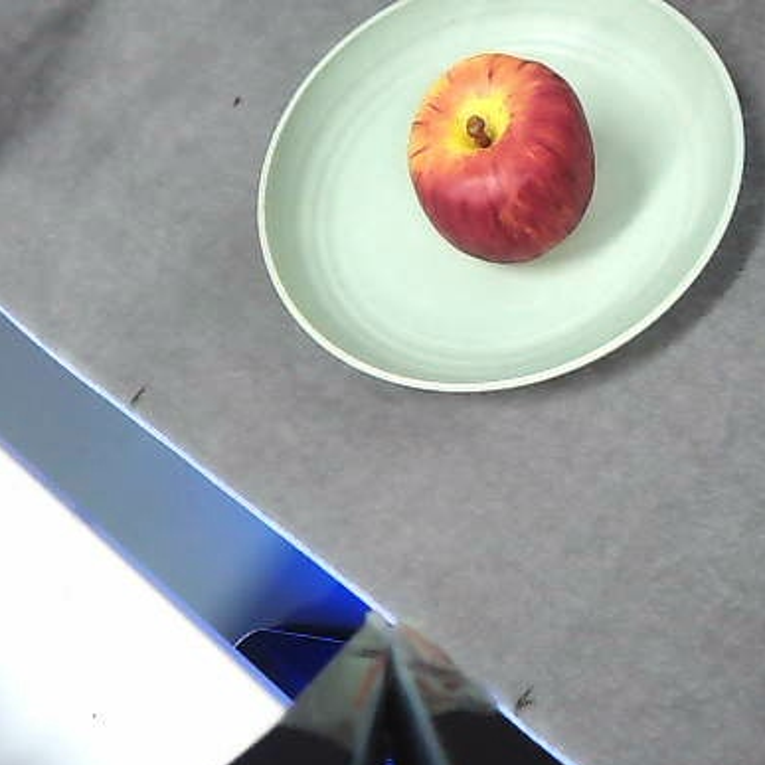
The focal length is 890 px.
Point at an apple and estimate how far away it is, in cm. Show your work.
Location: (503, 157)
Edge pixels: (408, 157), (594, 157)
Apparent size = 594 - 408 = 186 px
True size ≈ 7.0 cm
Distance from the camera = focal length × true size / apparent size = 890 × 7.0 / 186 = 33.5 cm
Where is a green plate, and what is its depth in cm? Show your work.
Location: (376, 257)
Edge pixels: (257, 196), (738, 196)
Apparent size = 738 - 257 = 481 px
True size ≈ 20.1 cm
Distance from the camera = focal length × true size / apparent size = 890 × 20.1 / 481 = 37.2 cm
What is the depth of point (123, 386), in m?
0.411
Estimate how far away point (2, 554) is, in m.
0.396
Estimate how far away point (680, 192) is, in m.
0.361
